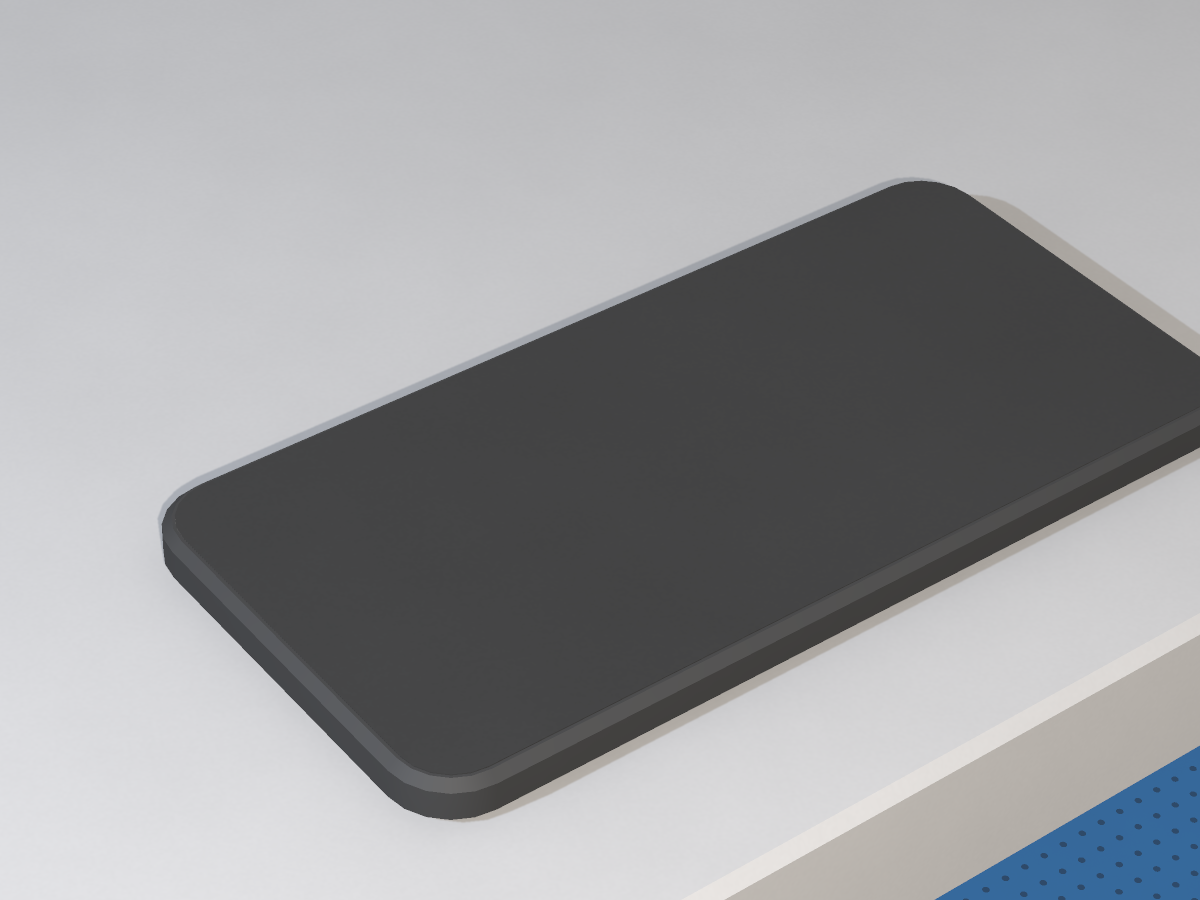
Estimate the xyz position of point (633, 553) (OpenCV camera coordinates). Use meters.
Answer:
(0.005, 0.015, 0.481)

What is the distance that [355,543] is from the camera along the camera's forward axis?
481 mm

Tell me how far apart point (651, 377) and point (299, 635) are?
0.079m

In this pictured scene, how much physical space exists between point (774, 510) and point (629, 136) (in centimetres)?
11.3

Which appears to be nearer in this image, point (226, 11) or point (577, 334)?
point (577, 334)

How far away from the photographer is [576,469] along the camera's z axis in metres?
0.496

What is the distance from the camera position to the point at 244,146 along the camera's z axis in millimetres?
573

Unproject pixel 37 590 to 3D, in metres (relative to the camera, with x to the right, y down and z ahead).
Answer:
(-0.082, 0.021, 0.483)

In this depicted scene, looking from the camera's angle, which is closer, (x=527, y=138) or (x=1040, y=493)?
(x=1040, y=493)

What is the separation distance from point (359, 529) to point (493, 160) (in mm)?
110

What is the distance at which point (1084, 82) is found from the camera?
1.965 ft

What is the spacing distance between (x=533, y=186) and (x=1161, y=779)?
1016 mm

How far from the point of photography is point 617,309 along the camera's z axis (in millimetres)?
527

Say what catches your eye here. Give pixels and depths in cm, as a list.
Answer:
- phone (678,492): 49.2 cm

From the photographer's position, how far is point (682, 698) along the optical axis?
463 mm

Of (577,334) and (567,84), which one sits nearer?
(577,334)

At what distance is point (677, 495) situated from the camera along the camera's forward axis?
1.613 feet

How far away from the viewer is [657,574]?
1.568ft
